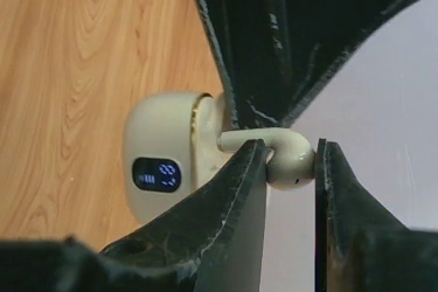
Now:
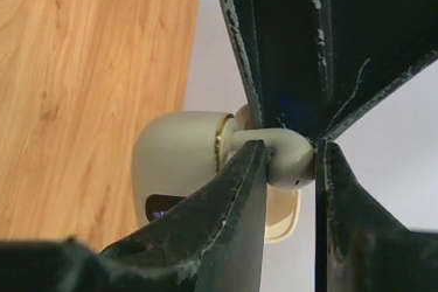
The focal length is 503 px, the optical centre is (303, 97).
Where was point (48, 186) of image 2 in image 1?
hidden
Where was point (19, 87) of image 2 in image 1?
[108, 107]
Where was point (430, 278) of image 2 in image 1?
on the gripper
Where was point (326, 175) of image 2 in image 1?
on the gripper
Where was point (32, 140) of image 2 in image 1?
[122, 154]
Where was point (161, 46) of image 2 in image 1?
hidden
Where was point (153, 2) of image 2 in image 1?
hidden
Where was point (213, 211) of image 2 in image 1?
on the gripper
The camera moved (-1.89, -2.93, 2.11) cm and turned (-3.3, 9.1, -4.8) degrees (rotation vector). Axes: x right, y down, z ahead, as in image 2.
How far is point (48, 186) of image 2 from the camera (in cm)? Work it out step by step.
Same point in image 1: hidden, so can't triangulate
Depth by eye ~ 48.5 cm
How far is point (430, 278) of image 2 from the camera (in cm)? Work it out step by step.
Same point in image 1: it moves with the camera, so can't triangulate
Depth by eye ~ 3.2 cm
